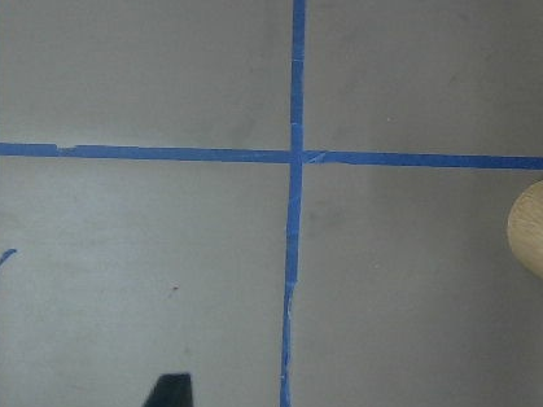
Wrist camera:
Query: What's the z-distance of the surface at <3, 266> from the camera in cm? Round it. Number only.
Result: 51
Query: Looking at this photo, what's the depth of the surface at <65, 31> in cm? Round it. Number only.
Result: 48
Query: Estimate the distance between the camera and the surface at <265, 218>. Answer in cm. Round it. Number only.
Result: 49
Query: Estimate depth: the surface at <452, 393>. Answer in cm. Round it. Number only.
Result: 49
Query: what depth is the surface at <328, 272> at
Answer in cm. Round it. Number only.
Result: 49
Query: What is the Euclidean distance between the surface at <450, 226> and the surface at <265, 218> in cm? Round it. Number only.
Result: 15
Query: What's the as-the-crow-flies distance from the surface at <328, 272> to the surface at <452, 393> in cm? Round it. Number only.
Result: 14
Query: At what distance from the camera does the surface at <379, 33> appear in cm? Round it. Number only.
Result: 46
